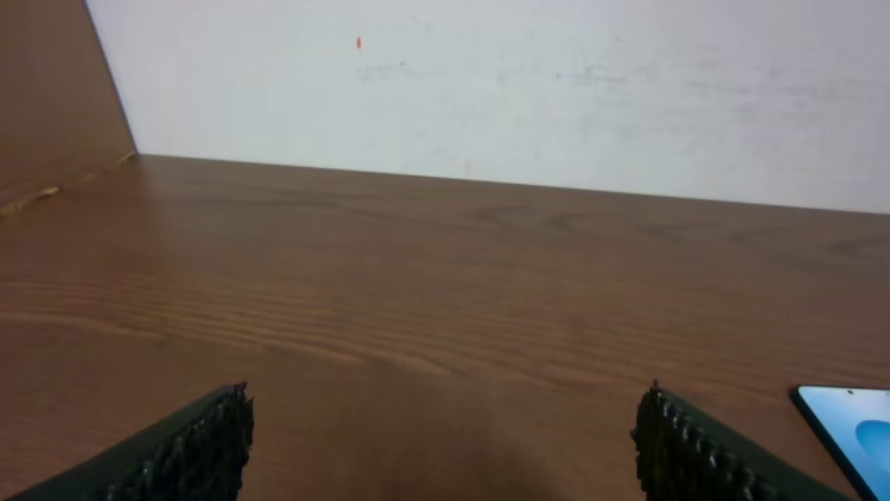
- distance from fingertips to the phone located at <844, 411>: 33.4 centimeters
